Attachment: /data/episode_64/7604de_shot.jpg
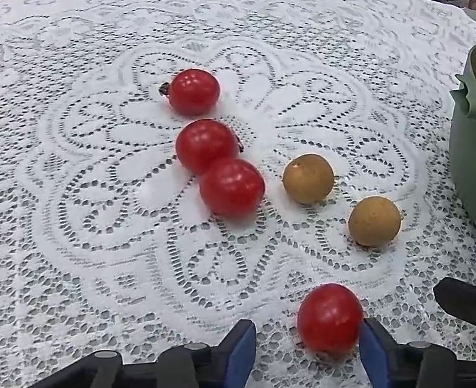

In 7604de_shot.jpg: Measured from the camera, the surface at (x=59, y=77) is 0.285 m away.
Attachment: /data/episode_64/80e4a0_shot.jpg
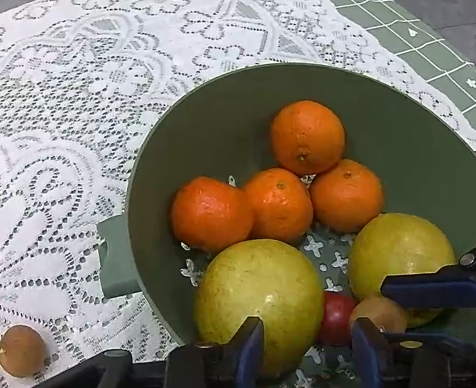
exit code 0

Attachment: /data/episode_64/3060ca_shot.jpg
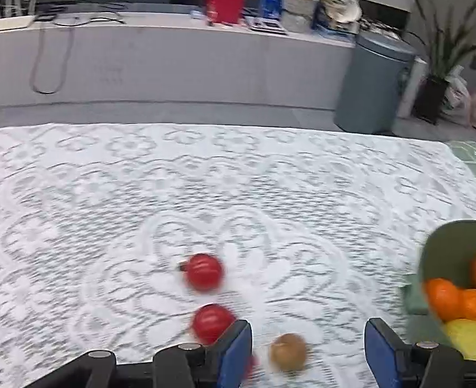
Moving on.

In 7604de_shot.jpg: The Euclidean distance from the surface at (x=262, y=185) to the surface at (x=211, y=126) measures 0.044 m.
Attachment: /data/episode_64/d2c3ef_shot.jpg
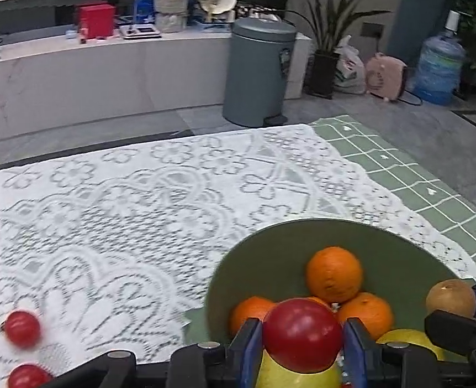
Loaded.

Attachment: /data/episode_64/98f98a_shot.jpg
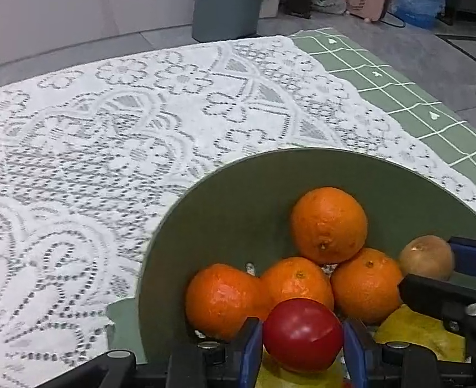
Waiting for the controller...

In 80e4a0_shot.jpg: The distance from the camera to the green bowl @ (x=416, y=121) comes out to 0.238 m.
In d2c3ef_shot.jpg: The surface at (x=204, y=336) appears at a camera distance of 0.225 m.
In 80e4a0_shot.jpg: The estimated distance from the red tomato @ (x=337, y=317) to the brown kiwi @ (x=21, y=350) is 0.166 m.
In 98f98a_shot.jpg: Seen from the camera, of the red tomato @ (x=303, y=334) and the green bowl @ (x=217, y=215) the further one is the green bowl.
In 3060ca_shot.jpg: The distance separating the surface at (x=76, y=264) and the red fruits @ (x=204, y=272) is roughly 0.116 m.
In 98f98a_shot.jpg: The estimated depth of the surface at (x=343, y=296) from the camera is 0.230 m.
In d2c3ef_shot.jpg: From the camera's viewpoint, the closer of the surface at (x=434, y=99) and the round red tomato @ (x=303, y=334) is the round red tomato @ (x=303, y=334).
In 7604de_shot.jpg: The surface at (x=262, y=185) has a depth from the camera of 0.205 m.
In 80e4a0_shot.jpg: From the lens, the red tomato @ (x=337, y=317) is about 0.196 m away.
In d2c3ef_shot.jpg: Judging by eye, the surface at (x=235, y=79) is 1.585 m from the camera.
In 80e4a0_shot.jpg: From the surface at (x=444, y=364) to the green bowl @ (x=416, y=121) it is 0.189 m.
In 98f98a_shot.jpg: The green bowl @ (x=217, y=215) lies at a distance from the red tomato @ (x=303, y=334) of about 0.094 m.
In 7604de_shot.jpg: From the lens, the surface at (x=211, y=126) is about 0.218 m away.
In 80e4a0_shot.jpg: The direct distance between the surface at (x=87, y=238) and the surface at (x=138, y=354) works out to 0.079 m.
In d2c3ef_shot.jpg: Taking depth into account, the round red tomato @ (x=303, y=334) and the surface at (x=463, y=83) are 2.722 m apart.
